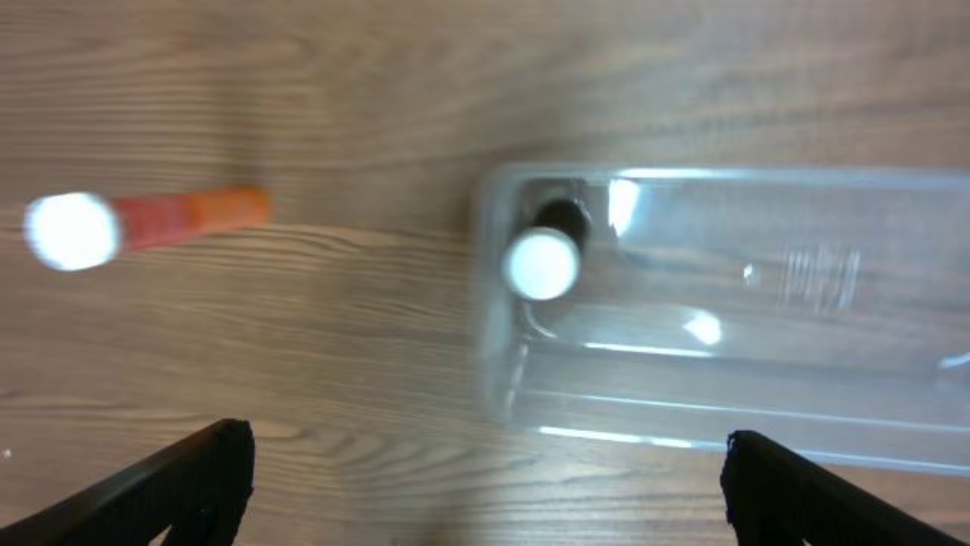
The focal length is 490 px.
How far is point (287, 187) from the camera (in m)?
0.35
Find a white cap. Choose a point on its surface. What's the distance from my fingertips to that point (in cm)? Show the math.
Where the fingertips would meet: pixel (481, 448), depth ≈ 9.5 cm
White cap: pixel (540, 266), depth ≈ 21.2 cm
Forward = object depth − fingertip depth = 21.2 − 9.5 = 11.7 cm
Right of the fingertips ≈ 2.4 cm
Down from the fingertips ≈ -3.7 cm
Straight-line distance = √(forward² + right² + down²) = √(11.7² + 2.4² + (-3.7)²) = 12.5 cm
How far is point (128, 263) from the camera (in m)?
0.38
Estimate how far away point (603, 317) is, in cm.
33.3
